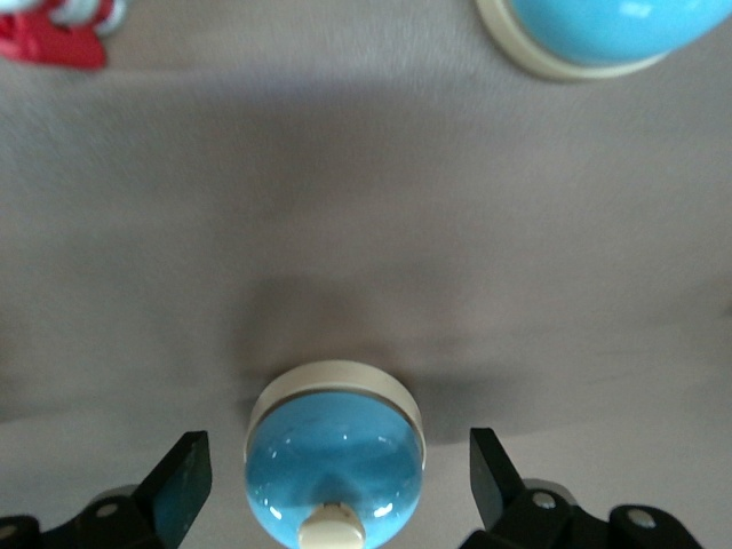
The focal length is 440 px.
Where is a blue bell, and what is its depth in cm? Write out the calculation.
Pixel: (334, 452)
Edges: (245, 455), (423, 455)
Size in pixels = 423 - 245 = 178 px
Real size ≈ 5.6 cm
Depth = focal length × real size / size in pixels = 440 × 5.6 / 178 = 13.8 cm
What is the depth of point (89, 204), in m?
0.128
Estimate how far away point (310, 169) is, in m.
0.127
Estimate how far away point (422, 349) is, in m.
0.151
